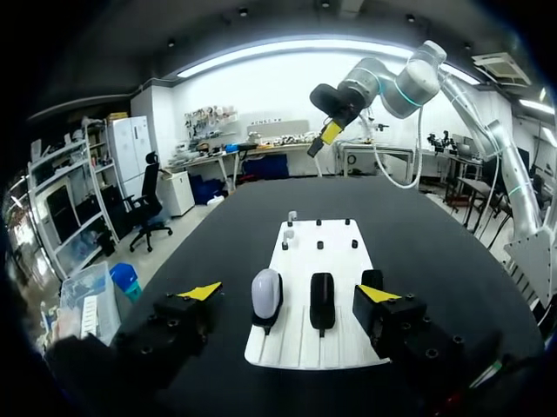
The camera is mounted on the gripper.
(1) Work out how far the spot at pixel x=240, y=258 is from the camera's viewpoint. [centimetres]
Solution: 31.5 cm
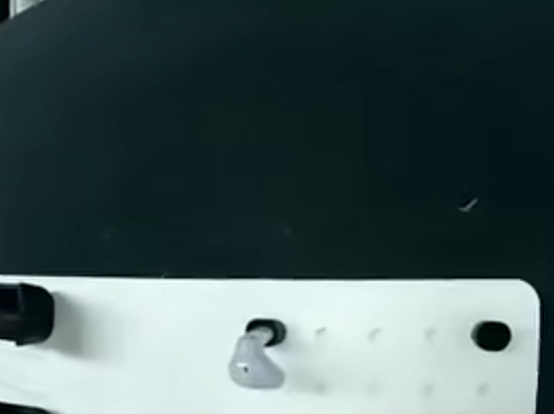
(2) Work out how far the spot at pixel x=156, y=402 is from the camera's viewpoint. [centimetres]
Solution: 16.2 cm
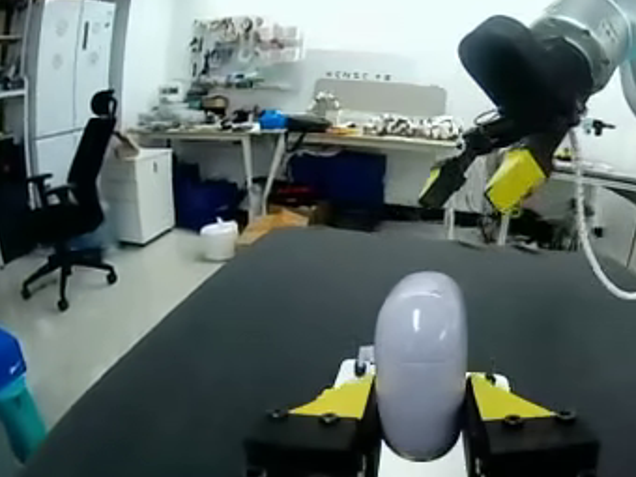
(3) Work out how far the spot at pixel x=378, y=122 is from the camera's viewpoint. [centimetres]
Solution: 275.9 cm
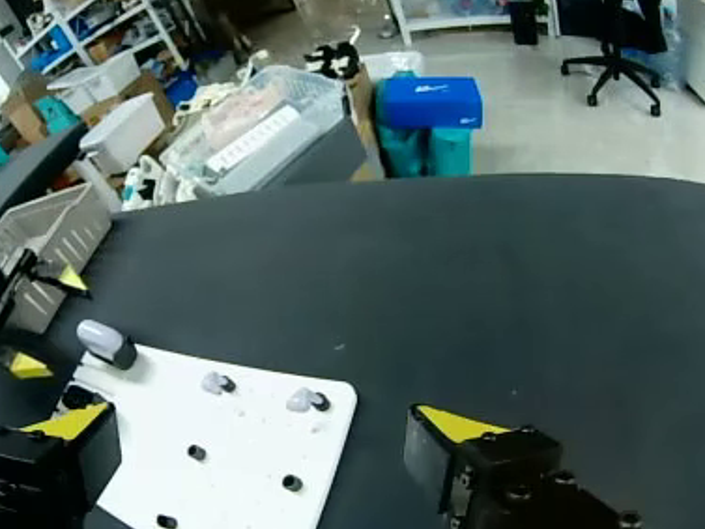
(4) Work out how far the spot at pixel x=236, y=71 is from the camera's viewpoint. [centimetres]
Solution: 333.9 cm
